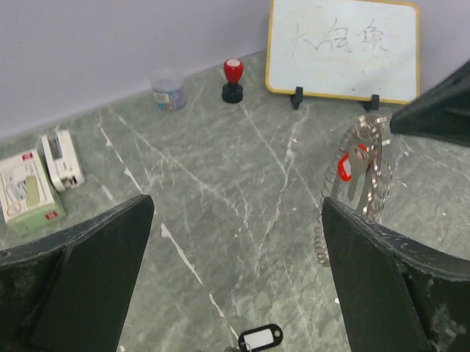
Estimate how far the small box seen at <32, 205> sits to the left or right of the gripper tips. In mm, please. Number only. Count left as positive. 264
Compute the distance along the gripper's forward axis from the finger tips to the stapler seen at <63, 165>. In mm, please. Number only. 188
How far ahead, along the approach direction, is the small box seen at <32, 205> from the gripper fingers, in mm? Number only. 114
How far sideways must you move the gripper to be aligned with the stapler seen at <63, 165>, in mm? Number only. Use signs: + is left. 261
